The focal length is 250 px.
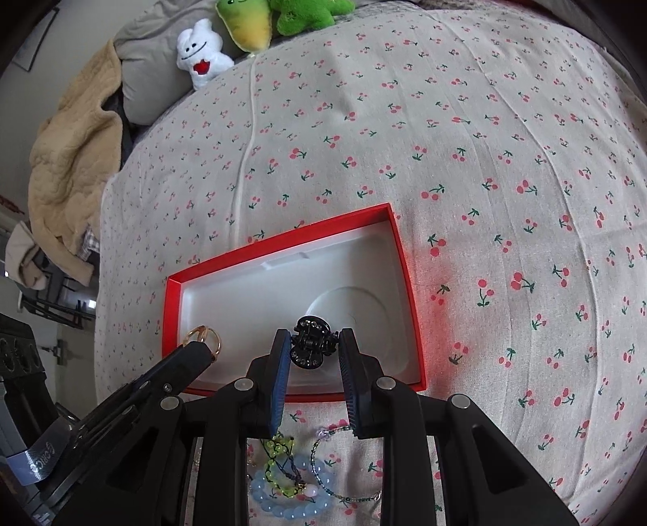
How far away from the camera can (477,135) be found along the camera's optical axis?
152mm

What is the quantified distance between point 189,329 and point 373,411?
0.536 ft

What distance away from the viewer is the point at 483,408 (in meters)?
0.11

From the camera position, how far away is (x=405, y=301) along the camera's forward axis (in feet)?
0.39

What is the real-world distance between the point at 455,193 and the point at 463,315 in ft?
0.29

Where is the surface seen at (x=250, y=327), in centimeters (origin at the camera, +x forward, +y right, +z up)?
(15.9, -4.4, -3.6)

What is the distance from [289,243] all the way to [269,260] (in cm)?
1.9

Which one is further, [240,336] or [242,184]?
[242,184]

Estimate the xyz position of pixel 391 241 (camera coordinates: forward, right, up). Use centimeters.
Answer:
(12.9, 4.0, 1.7)

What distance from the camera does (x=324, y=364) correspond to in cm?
12.5

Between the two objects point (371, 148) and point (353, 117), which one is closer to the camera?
point (371, 148)

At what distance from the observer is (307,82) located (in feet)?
0.80

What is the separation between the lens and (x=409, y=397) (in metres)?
0.07

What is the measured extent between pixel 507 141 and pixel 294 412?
276 millimetres

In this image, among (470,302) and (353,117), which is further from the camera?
(353,117)

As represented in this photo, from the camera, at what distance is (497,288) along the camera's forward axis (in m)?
0.13

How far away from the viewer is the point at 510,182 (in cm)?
13.6
